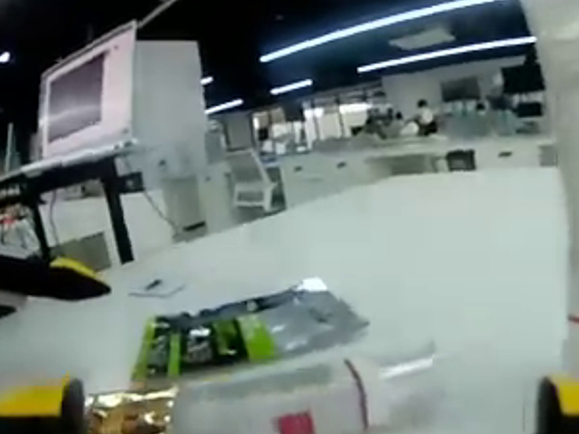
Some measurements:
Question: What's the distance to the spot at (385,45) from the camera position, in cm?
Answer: about 448.4 centimeters

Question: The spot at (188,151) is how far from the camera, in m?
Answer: about 4.536 meters

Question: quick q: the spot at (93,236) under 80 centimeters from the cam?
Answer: no

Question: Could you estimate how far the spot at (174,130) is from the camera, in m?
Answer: about 4.464 meters

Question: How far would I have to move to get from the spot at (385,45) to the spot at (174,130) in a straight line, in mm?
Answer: about 2690 millimeters

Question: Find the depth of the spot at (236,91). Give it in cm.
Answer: about 475.5 centimeters

